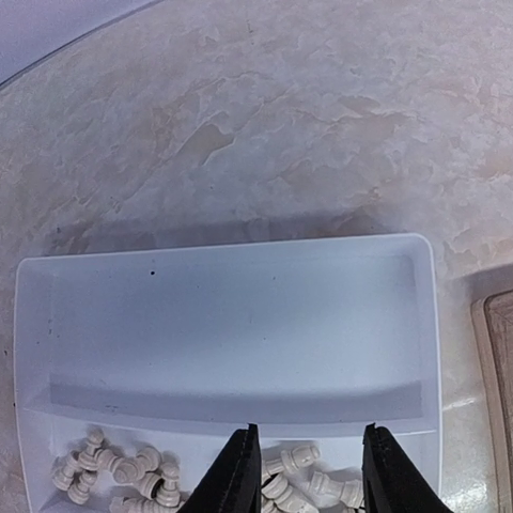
Within 4 centimeters, is the end effector aimed at the white plastic tray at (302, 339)?
Answer: no
how far till the fingertips are even with the white plastic tray
(in centimetres)
Answer: 11.2 centimeters
